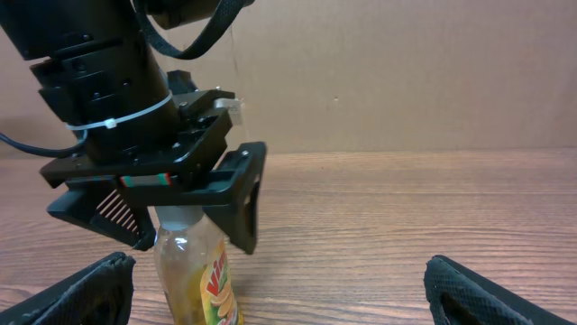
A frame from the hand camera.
1. fingertips to the bottle at (191, 261) under 9 cm? (yes/no)
no
